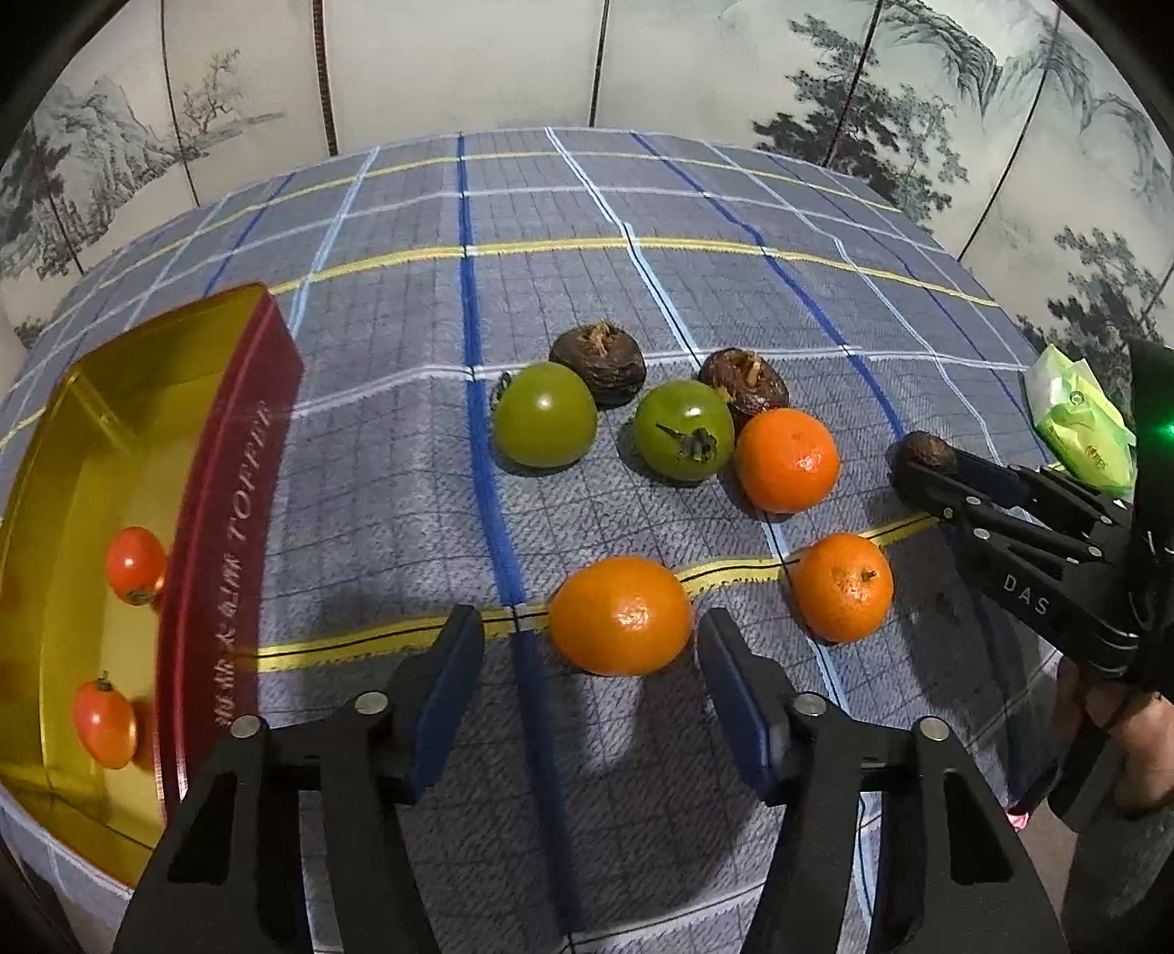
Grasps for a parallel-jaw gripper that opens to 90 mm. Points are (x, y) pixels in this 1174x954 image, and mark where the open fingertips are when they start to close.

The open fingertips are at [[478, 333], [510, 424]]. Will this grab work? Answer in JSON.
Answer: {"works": false, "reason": "finger_hits_object"}

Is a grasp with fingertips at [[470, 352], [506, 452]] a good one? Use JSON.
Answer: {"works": false, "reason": "finger_hits_object"}

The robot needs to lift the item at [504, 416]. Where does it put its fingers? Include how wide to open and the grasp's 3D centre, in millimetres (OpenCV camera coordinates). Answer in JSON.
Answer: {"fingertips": [[526, 360], [548, 531]], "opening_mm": 80, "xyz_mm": [-19, -23, 163]}

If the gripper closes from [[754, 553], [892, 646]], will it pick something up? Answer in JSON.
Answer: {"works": true}

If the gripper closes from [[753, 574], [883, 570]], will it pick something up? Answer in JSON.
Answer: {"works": true}

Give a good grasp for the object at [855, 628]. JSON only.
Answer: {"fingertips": [[747, 611], [896, 593]]}

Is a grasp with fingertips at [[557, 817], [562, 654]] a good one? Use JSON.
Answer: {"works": false, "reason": "finger_hits_object"}

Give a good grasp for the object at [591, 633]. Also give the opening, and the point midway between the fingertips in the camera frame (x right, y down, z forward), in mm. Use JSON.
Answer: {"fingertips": [[608, 546], [624, 715]], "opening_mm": 54, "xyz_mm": [8, 39, 131]}

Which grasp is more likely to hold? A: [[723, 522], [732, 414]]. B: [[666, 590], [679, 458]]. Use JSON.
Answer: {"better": "A", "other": "finger_hits_object"}

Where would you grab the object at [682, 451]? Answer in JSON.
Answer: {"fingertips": [[728, 546], [732, 399]]}

